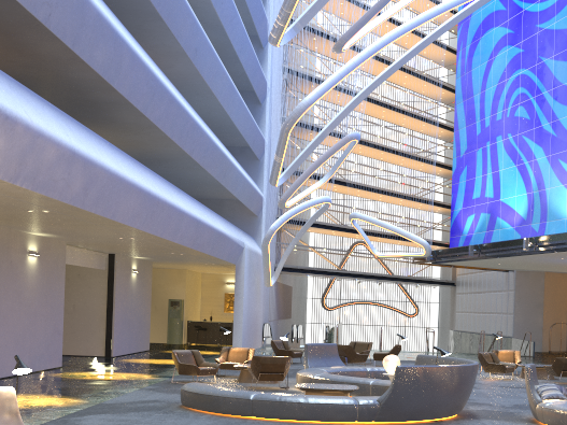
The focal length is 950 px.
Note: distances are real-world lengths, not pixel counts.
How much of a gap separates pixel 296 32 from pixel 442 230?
3936cm

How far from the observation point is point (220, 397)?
15820 mm

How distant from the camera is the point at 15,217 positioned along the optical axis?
19295 mm

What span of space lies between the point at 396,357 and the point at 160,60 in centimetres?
1449

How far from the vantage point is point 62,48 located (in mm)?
19154

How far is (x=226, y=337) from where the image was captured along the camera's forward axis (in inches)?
1676

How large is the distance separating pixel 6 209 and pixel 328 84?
13.7 meters

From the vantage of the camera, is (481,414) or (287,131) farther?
(287,131)

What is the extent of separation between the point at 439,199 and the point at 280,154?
1324 inches

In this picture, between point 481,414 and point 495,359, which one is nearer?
point 481,414

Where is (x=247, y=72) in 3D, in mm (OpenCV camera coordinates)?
(-1401, -5554, 39083)

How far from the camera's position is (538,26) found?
3854 cm

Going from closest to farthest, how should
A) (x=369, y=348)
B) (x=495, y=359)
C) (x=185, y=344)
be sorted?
(x=495, y=359) < (x=369, y=348) < (x=185, y=344)

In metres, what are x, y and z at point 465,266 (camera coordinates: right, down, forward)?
(9.13, 2.69, 47.53)

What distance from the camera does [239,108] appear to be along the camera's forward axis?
3533 cm

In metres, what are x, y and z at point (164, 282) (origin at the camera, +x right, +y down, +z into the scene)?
(-5.52, 3.25, 44.32)

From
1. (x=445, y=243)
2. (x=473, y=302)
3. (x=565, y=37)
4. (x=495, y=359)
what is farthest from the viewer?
(x=445, y=243)

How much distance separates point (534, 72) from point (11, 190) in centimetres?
2839

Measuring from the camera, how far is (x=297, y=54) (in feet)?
168

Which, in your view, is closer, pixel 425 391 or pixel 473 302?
pixel 425 391

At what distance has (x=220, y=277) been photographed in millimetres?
48470

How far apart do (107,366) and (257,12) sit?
19.0 m

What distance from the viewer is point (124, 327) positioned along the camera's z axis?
33.0 m
